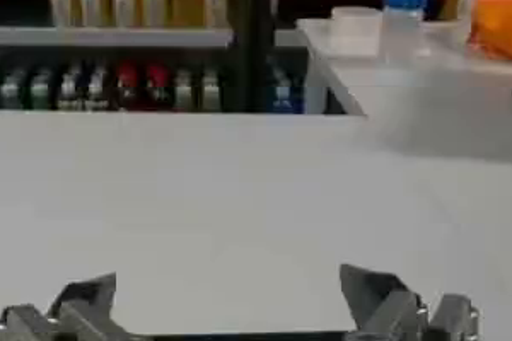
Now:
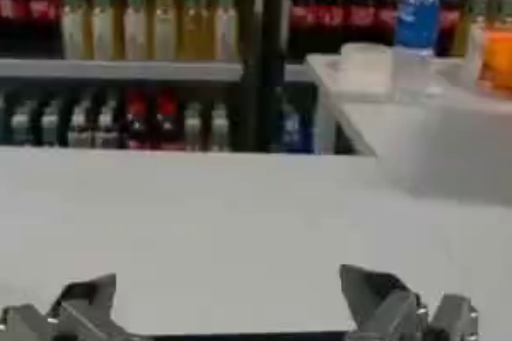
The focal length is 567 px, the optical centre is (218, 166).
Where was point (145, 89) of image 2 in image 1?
[135, 56]
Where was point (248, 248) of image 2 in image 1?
[241, 205]
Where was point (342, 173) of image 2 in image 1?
[332, 135]
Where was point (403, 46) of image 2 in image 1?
[393, 8]
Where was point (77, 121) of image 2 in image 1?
[67, 89]
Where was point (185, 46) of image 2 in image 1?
[174, 12]
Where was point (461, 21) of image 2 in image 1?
out of view
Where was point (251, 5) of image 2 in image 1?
out of view
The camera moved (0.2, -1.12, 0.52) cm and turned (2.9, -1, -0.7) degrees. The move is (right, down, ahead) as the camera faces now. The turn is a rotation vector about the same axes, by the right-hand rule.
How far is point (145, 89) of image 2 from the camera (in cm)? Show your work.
In image 1: (135, 56)
Lens distortion: small
Without the rotation = (135, 56) rotated by (-2.9, 1, 0.7) degrees = (147, 85)
Parallax in y = 85 − 89 = -4 px, too small to triangulate
Estimated depth ≈ 154.1 cm
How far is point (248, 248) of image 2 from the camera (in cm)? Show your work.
In image 1: (241, 205)
Lens distortion: small
Without the rotation = (241, 205) rotated by (-2.9, 1, 0.7) degrees = (250, 234)
Parallax in y = 234 − 248 = -14 px
Pixels from centre = 234 − 166 = 68 px
Depth = (focal length × move down − pixels from centre × move ahead) ÷ parallax = (567 × (-1.12) − 68 × 0.52) ÷ (-14) = (-635.04 − 35.36) ÷ (-14) = -670.4 ÷ (-14) = 47.9 cm
